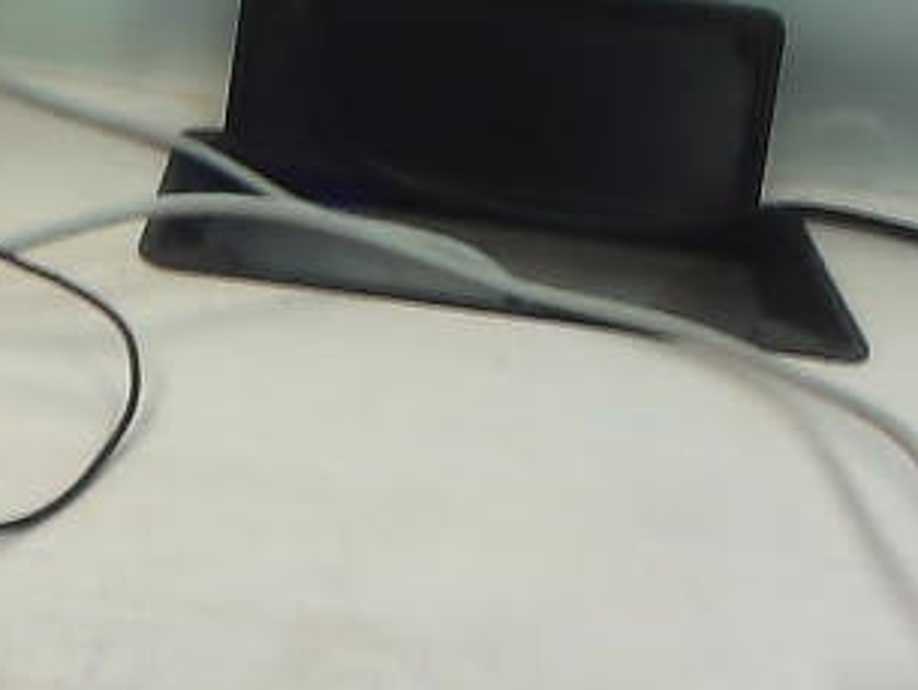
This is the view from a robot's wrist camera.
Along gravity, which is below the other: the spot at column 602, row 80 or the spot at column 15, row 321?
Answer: It's the spot at column 15, row 321.
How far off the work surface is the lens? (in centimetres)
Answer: The camera is at 25.6 centimeters.
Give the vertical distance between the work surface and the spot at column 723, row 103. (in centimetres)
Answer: Its height is 4.1 centimeters.
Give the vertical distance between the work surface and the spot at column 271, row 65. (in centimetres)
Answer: It's 3.3 centimeters up.
